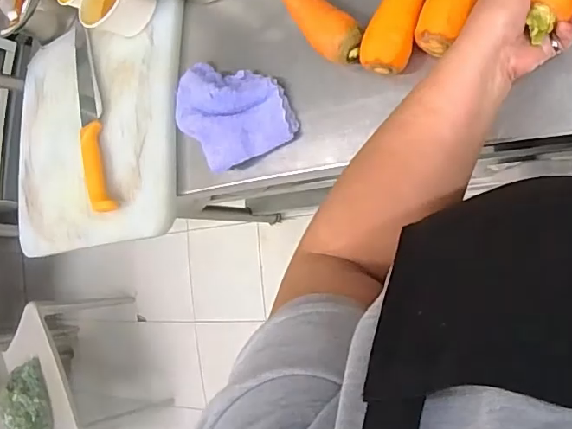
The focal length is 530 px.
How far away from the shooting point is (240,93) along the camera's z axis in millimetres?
588

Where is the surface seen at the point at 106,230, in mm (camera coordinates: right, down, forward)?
(-255, 20, 714)

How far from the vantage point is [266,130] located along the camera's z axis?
0.580 metres

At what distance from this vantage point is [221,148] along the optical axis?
594 millimetres

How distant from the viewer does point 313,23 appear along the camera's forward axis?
0.530m

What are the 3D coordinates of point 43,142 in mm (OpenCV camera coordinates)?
(-423, -116, 827)

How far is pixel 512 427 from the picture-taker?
0.154 m

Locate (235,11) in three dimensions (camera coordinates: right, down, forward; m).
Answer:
(-0.085, -0.273, 0.698)

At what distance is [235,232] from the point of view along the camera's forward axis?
1670 mm

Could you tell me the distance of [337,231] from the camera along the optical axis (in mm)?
367

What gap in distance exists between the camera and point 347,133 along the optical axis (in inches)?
21.42

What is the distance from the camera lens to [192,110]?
2.009 feet
